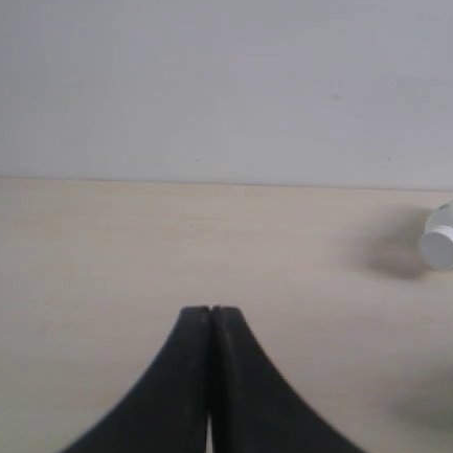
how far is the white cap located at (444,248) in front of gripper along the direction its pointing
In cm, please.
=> 34.4
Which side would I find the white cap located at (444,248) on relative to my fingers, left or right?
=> right
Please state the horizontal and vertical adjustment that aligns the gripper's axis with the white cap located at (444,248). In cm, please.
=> 21.9 to the right, 13.7 down
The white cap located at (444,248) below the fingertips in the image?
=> no
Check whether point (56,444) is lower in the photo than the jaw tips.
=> yes
